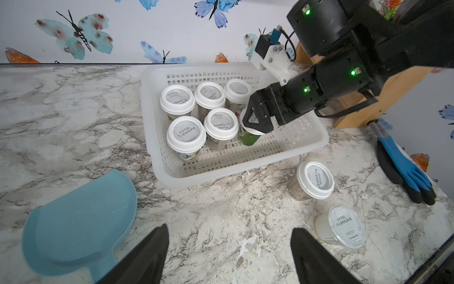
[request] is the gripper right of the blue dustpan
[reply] Yes.
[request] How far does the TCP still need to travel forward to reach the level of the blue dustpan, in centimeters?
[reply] About 11.8 cm.
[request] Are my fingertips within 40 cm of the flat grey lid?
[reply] Yes.
